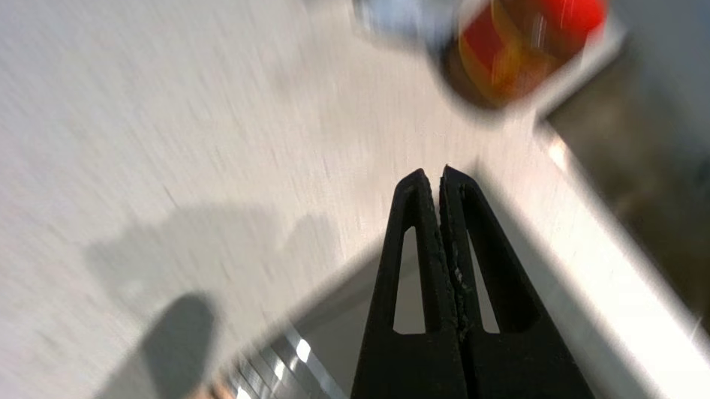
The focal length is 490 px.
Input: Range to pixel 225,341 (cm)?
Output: 23.3 cm
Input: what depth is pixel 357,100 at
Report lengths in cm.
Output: 34.7 cm
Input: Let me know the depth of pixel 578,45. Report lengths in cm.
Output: 33.4 cm
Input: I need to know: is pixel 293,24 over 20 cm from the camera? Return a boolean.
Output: True
